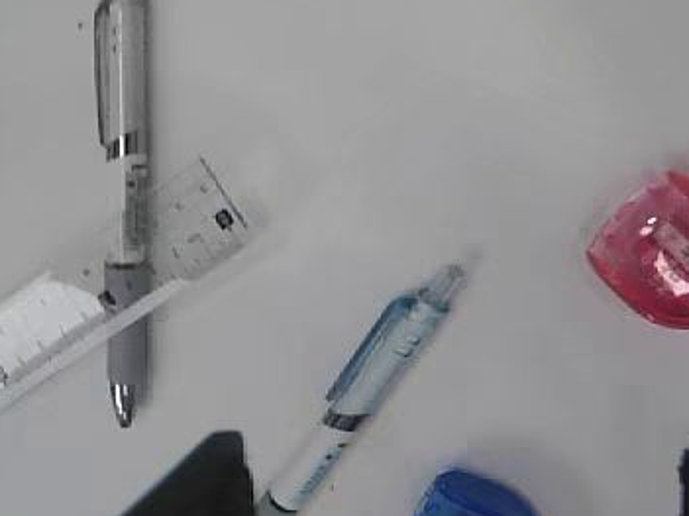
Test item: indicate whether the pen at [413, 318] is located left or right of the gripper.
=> Left
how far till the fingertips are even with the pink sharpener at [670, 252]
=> 140mm
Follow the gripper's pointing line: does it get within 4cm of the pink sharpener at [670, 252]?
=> No
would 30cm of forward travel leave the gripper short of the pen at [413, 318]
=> No
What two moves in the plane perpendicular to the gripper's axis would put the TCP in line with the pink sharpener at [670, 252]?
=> Right by 60mm / down by 36mm
